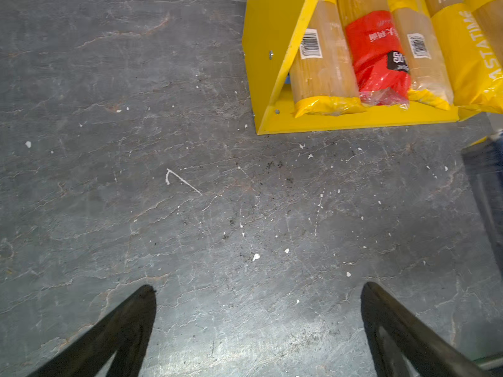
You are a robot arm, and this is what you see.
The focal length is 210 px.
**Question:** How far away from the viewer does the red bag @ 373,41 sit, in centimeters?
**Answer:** 25.0 cm

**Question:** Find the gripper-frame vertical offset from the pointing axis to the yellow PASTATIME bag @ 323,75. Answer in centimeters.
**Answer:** 7.9 cm up

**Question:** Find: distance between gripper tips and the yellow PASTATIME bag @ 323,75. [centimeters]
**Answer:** 22.2 cm

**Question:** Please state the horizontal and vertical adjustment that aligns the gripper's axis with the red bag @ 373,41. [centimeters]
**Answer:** 13.9 cm to the right and 11.2 cm up

